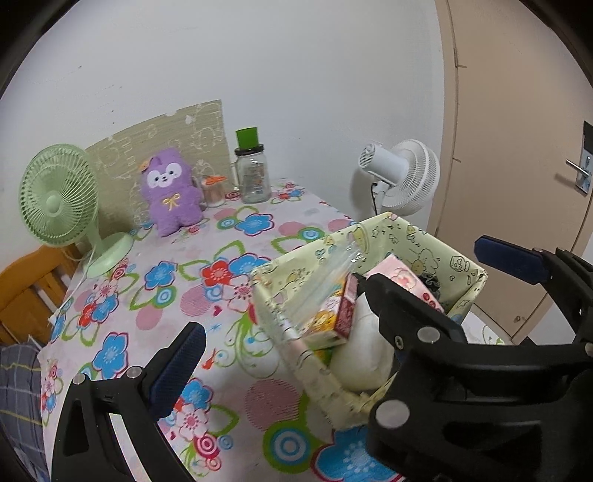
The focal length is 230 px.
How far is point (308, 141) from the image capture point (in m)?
0.666

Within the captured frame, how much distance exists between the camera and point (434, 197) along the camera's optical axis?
109.6 centimetres

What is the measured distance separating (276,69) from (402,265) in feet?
2.082

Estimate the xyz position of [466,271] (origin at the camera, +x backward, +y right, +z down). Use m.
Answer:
(-0.195, 0.178, 0.014)

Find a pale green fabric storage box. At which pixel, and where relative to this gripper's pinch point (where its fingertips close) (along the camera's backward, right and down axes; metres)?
(408,230), offset (-0.122, 0.132, -0.069)

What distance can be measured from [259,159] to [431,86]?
3.132 ft

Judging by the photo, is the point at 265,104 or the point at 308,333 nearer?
the point at 308,333

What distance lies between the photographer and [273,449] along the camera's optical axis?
6.18 inches

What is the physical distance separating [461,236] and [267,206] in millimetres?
1071

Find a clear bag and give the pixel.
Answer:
(326,278)

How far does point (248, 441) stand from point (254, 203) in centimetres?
50.3

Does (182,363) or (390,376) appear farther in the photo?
(390,376)

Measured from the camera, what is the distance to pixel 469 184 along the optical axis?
847 mm

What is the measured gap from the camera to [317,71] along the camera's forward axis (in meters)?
0.532

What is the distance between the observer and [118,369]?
21.5 centimetres

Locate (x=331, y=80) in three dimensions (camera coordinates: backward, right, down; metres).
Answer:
(-0.569, 0.105, -0.579)

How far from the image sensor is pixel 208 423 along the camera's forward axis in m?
0.176

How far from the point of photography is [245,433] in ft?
0.558

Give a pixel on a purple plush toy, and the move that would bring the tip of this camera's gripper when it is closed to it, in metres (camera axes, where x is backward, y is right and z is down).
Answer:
[171,191], offset (-0.319, -0.293, -0.190)

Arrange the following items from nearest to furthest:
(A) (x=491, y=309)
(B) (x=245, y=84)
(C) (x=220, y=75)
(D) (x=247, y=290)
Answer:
(D) (x=247, y=290)
(C) (x=220, y=75)
(B) (x=245, y=84)
(A) (x=491, y=309)
